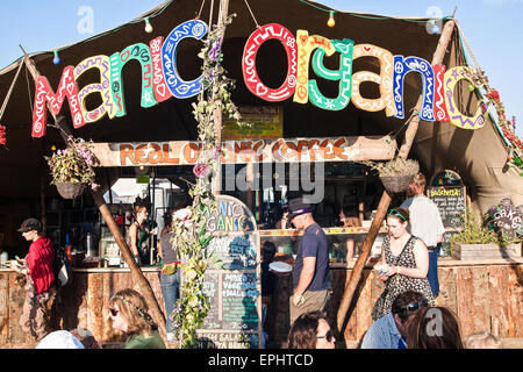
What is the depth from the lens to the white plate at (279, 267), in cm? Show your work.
Opposite edges: (268, 266), (292, 266)
Physical span parallel to the image plane ≈ 28.2 cm
Span in the image = 292 - 268 = 24 px
Focal length ≈ 450 px
Distance = focal length × physical span / span in the image = 450 × 28.2 / 24 = 528.8 cm
